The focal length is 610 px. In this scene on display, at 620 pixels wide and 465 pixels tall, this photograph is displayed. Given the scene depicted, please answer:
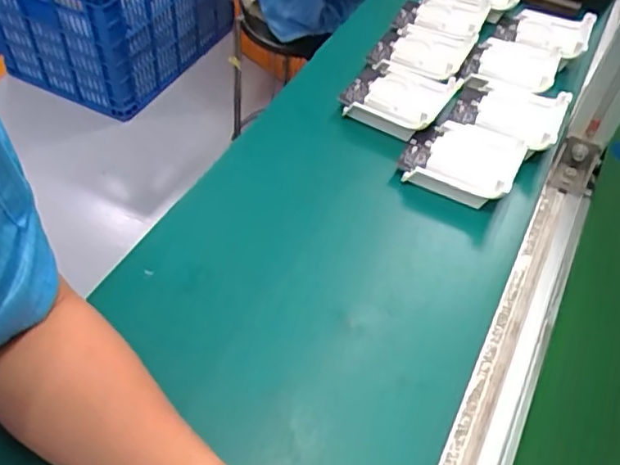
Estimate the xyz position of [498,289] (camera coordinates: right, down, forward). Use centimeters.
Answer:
(16.5, 5.0, 53.1)

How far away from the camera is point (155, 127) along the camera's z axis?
1771mm

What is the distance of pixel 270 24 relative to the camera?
50.82 inches

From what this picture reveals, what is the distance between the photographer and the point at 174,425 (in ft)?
1.246

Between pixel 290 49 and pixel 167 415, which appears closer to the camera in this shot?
pixel 167 415

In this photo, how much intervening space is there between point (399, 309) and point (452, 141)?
0.216m

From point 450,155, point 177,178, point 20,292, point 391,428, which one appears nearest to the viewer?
point 20,292

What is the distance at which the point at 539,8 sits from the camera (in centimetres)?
82.1

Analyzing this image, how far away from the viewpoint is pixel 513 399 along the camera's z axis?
1.532ft

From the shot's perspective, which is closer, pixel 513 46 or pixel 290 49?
pixel 513 46

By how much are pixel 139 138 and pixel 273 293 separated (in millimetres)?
1413

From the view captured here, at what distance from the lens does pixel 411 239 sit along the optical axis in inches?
22.17

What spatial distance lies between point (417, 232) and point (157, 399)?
0.943 feet

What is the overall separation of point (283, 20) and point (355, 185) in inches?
26.97

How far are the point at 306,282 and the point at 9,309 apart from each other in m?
0.236

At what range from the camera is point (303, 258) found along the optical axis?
1.814 ft

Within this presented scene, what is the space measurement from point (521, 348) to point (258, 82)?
5.659ft

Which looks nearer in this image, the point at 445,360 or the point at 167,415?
the point at 167,415

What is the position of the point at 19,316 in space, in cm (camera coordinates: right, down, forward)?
(-18.4, 5.3, 38.4)

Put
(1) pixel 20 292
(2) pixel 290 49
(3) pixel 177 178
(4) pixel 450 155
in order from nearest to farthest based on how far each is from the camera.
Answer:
1. (1) pixel 20 292
2. (4) pixel 450 155
3. (2) pixel 290 49
4. (3) pixel 177 178

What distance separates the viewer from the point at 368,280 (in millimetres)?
524

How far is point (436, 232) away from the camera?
572mm

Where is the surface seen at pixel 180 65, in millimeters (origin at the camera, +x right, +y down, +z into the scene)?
(-409, -527, 1918)
